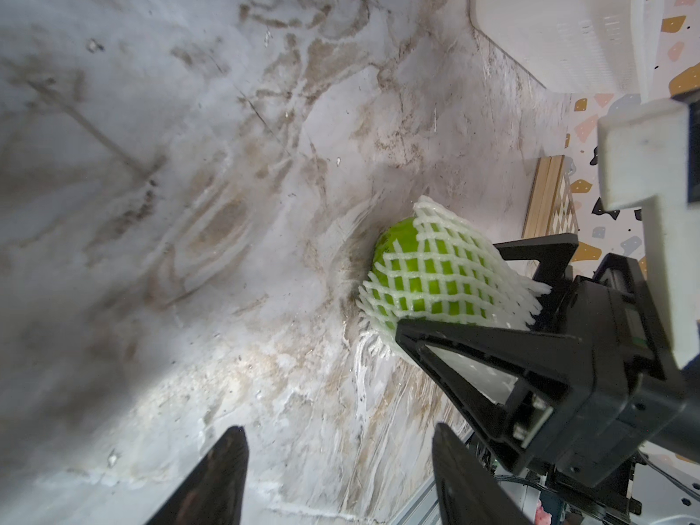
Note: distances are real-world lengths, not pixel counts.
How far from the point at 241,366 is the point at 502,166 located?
0.342 m

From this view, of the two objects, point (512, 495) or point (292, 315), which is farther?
point (512, 495)

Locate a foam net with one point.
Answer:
(430,213)

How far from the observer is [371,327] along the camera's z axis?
0.649ft

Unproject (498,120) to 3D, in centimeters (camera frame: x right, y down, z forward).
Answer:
(15.7, -14.0, 32.2)

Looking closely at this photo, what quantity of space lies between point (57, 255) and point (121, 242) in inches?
0.63

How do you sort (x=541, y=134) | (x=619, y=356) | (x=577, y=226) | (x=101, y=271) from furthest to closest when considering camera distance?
(x=577, y=226), (x=541, y=134), (x=619, y=356), (x=101, y=271)

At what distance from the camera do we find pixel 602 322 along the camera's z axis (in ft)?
0.422

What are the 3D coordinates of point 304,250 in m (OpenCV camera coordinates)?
(-0.024, -0.006, 0.151)

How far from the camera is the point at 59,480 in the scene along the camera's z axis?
89 mm

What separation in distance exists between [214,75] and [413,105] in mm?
138

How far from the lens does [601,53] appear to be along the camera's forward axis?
10.18 inches

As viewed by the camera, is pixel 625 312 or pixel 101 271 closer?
pixel 101 271

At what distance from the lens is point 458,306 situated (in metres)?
0.156

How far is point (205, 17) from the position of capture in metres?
0.109

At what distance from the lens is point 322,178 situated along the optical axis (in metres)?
0.155

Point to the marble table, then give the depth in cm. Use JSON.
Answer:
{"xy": [155, 228], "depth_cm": 10.2}

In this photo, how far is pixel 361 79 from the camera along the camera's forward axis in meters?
0.169

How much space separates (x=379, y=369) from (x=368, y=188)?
0.384 feet
